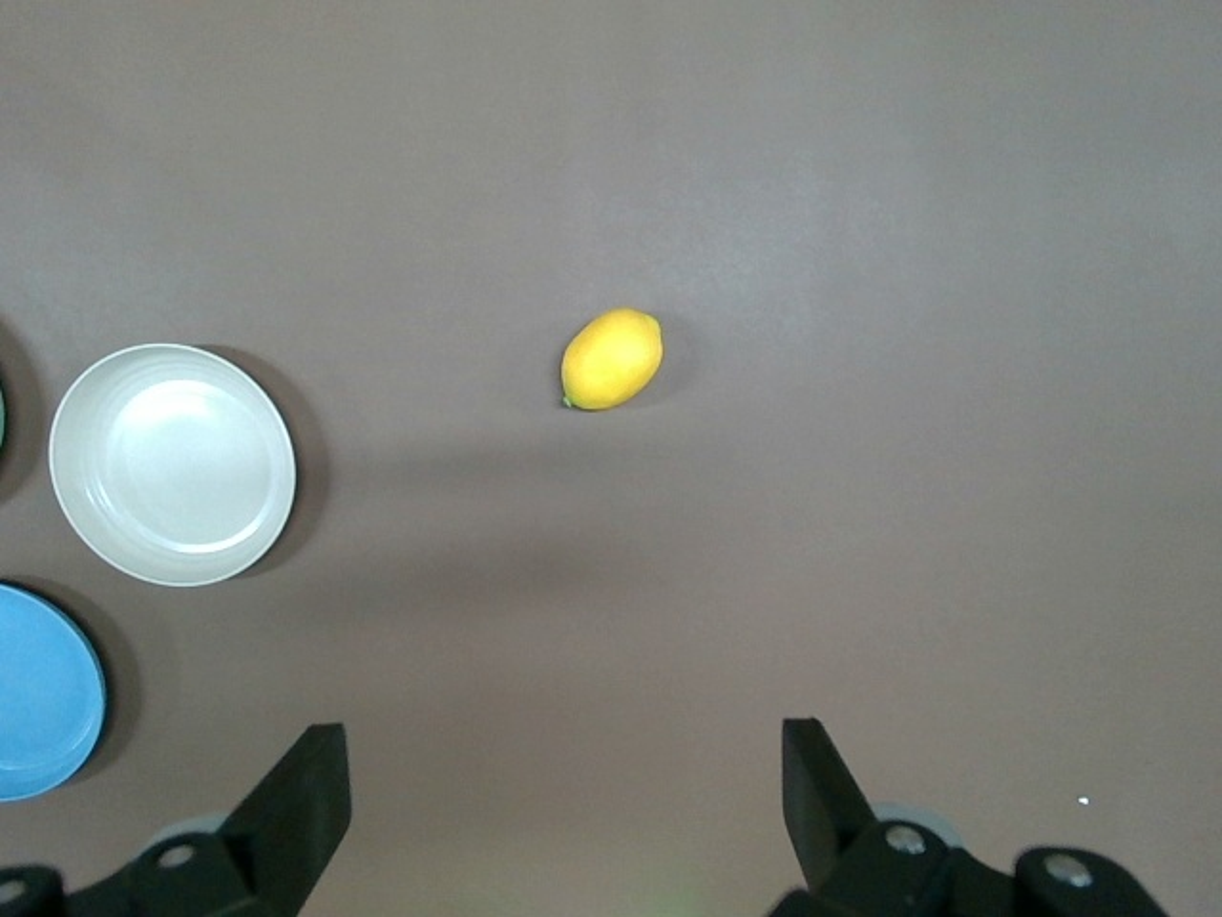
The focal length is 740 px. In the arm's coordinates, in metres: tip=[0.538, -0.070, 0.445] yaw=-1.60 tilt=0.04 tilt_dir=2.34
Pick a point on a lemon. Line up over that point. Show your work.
Lemon: at (613, 358)
Where the gripper would land: (614, 454)
Error right in the picture ≈ 0.003 m
Error up in the picture ≈ 0.078 m
Picture right, in the arm's axes = (cos(yaw), sin(yaw)) = (cos(-1.60), sin(-1.60)) = (-0.029, -1.000)
Picture up, in the arm's axes = (-sin(yaw), cos(yaw)) = (1.000, -0.029)
Move = error right * picture right + error up * picture up = 0.003 * (-0.029, -1.000) + 0.078 * (1.000, -0.029) = (0.078, -0.005) m
New position = tip + move = (0.538, -0.070) + (0.078, -0.005) = (0.616, -0.075) m
Length of the move = sqrt(0.078^2 + (-0.005)^2) = 0.078 m
Lined up before moving (within 0.02 m)? 0.078 >= 0.02, so no
